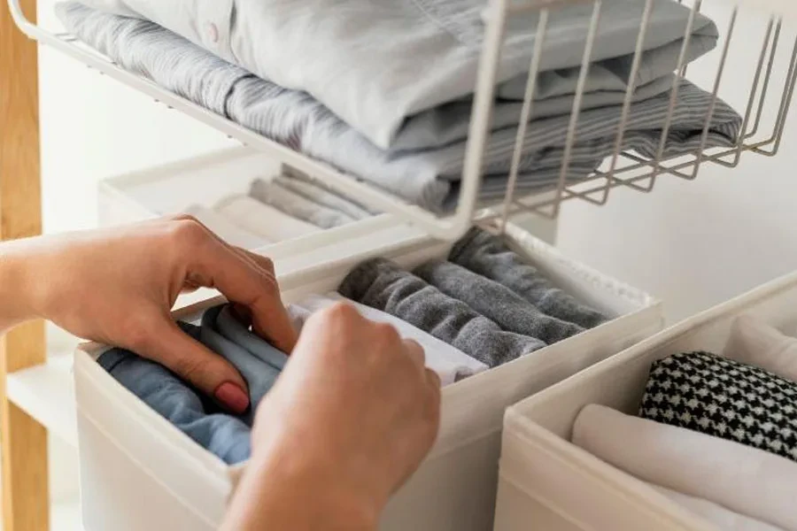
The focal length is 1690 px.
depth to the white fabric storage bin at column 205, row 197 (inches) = 55.3
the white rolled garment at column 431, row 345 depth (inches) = 44.8
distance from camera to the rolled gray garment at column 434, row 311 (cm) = 117.9
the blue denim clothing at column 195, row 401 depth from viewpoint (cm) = 104.2
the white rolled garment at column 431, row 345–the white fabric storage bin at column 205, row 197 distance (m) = 0.341
